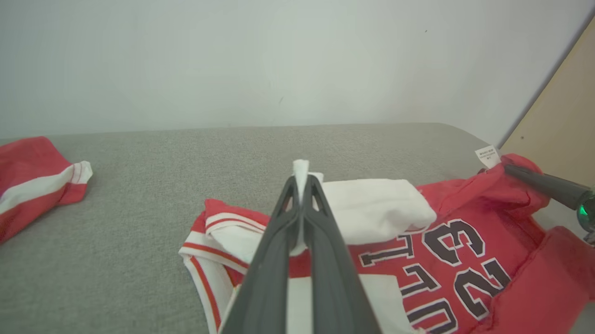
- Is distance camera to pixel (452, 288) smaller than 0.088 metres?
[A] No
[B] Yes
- [A]
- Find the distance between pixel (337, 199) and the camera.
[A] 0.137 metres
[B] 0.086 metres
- [A]
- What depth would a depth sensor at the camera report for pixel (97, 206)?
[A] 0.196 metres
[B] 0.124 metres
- [A]
